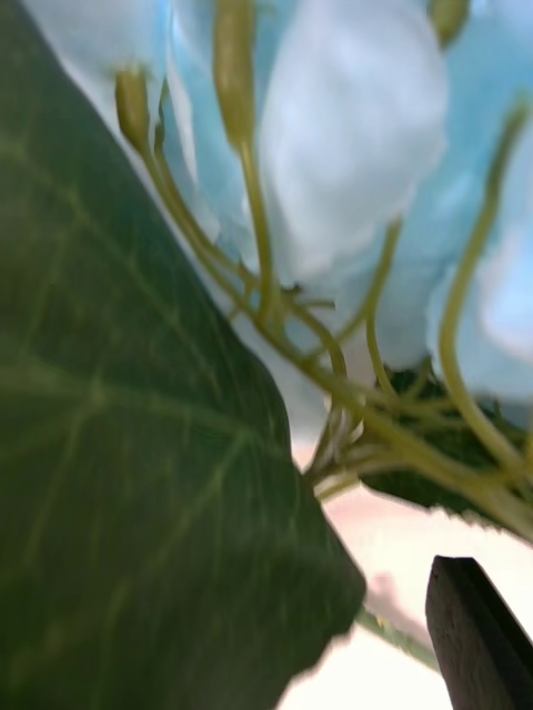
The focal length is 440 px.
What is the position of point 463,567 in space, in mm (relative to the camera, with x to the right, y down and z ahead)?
(44, 46, 94)

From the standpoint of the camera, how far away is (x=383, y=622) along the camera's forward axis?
0.147 m

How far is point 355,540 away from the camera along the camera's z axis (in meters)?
0.133

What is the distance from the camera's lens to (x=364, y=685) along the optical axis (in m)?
0.160

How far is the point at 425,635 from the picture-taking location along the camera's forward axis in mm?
152

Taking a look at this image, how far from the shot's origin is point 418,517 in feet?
0.432

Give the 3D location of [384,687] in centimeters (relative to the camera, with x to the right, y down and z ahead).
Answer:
(4.6, 12.3, 16.1)

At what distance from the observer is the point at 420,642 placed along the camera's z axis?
152 millimetres

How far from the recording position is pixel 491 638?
3.01 inches

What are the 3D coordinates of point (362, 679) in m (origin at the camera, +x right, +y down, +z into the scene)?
(0.037, 0.119, 0.158)

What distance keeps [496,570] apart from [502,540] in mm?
13

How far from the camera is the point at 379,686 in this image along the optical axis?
16.0cm

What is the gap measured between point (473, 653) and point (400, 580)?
0.064 m

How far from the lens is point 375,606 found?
14.4 cm
